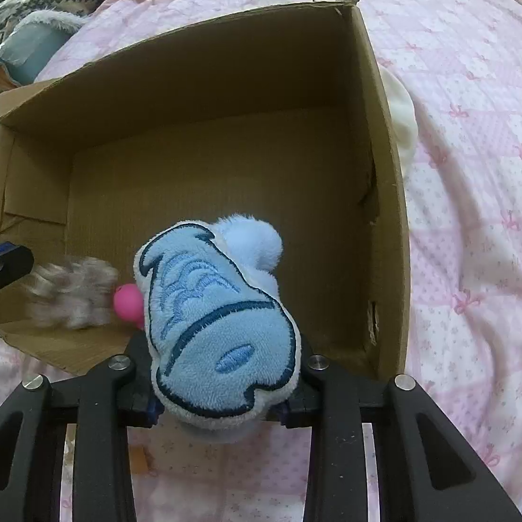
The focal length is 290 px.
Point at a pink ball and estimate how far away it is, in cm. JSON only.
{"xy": [127, 302], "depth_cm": 19.4}
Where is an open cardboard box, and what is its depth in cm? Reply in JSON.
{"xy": [385, 172], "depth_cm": 10.0}
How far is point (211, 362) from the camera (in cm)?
6.3
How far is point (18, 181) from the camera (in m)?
0.217
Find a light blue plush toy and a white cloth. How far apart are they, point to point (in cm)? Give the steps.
Light blue plush toy: at (219, 324), depth: about 6.8 cm
White cloth: at (404, 116), depth: about 20.1 cm
Gap in the image plane: about 20.2 cm
Depth gap = 20.1 - 6.8 = 13.3 cm
Distance = sqrt(gap in the image plane^2 + depth gap^2) = sqrt(20.2^2 + 13.3^2) = 24.2 cm
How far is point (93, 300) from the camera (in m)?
0.226
